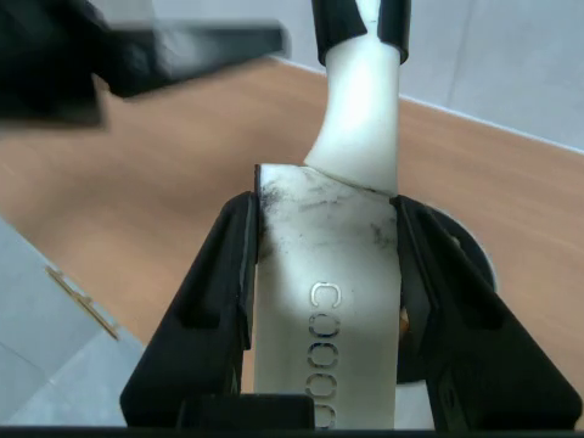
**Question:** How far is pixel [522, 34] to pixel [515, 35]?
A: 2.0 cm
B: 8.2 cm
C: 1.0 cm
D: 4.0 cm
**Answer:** C

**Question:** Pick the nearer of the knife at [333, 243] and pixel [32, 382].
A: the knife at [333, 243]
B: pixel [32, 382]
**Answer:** A

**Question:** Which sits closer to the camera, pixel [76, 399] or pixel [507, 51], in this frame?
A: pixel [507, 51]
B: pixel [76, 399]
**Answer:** A

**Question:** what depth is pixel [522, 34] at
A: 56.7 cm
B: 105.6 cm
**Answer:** A

